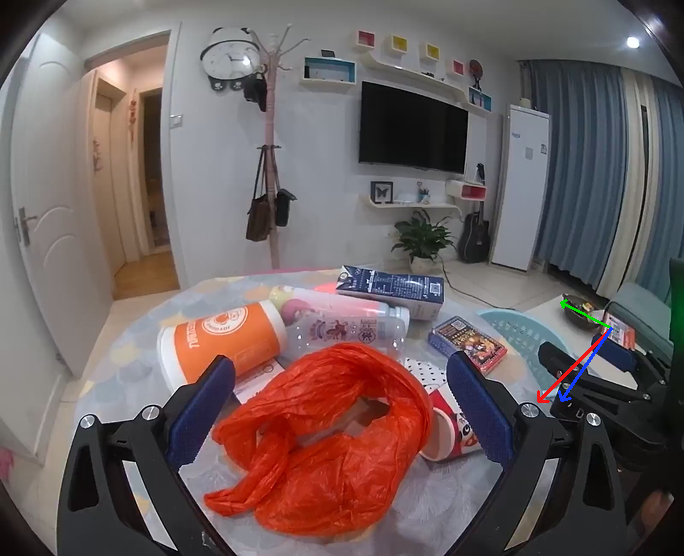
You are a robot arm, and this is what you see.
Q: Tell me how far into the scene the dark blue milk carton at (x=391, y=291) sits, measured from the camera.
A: Close to 0.304 m.
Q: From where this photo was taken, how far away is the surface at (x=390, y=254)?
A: It's 2.218 m away.
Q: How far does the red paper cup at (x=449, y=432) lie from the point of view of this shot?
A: 0.156 m, roughly.
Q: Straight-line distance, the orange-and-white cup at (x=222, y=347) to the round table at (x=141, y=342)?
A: About 0.207 m apart.
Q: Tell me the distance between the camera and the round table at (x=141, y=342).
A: It's about 0.282 m away.
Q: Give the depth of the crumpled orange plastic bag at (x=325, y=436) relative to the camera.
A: Close to 0.162 m.
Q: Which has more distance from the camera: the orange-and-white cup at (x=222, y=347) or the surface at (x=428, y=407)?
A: The orange-and-white cup at (x=222, y=347) is the farther one.
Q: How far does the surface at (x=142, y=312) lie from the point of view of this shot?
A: Close to 1.572 m.
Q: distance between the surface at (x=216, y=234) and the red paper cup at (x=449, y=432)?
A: roughly 1.799 m
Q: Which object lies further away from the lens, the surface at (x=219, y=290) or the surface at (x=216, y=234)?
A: Looks like the surface at (x=216, y=234).
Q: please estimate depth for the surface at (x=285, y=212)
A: Somewhere near 1.487 m.
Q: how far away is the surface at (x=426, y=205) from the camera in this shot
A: About 2.037 m.
